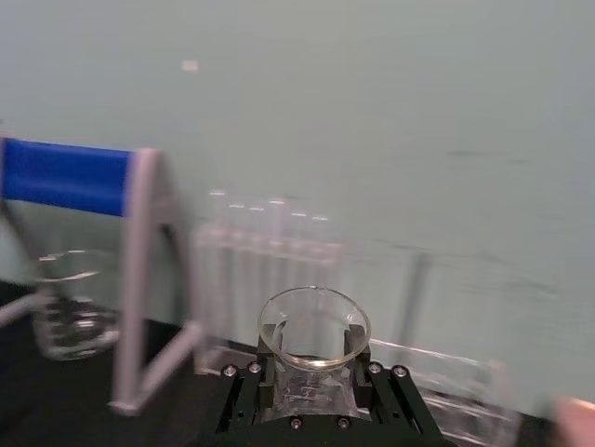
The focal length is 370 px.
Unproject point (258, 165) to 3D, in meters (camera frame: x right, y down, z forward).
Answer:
(-0.043, -0.069, 0.431)

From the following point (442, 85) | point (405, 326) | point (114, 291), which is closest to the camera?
point (442, 85)

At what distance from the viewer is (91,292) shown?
1.792 feet

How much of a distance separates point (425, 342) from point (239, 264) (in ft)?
0.783

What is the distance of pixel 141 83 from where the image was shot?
0.448 meters

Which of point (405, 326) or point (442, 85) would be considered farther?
point (405, 326)

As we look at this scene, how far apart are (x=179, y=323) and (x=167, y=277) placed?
0.074 meters

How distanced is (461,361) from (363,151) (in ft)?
0.850

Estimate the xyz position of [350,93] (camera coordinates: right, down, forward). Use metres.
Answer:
(0.056, -0.133, 0.374)

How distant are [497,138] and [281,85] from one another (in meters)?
0.223

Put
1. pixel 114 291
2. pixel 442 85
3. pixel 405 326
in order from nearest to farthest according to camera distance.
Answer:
pixel 442 85 → pixel 405 326 → pixel 114 291

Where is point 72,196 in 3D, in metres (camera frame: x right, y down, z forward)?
(-0.244, -0.030, 0.397)

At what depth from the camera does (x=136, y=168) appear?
363 mm

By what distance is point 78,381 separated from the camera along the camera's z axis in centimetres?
42.9

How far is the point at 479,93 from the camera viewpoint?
0.337m

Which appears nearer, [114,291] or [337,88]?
[337,88]

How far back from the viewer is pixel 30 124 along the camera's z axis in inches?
20.57

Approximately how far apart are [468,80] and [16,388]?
581mm

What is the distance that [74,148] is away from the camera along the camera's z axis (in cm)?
39.8

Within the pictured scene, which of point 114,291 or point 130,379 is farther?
point 114,291

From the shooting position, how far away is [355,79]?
14.48 inches

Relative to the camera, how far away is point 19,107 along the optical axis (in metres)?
0.520

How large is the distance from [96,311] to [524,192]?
55.7cm
